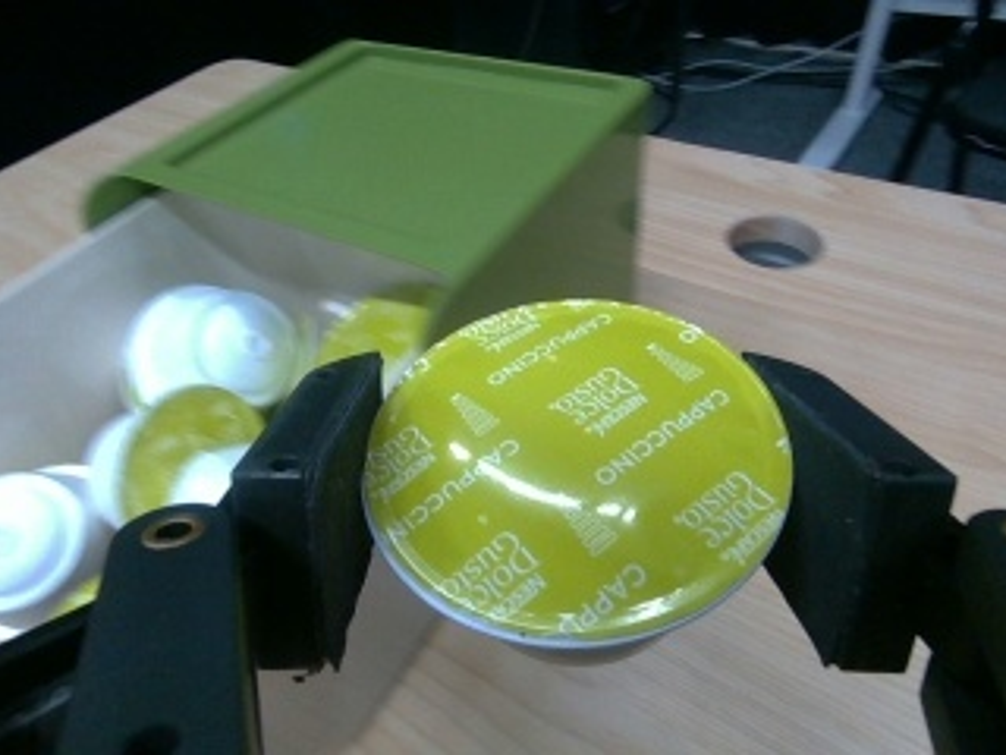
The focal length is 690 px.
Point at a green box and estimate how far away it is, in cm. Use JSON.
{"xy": [447, 162], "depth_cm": 21.1}
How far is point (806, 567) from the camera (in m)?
0.08
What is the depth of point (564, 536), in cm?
7.6
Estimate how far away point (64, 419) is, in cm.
23.2
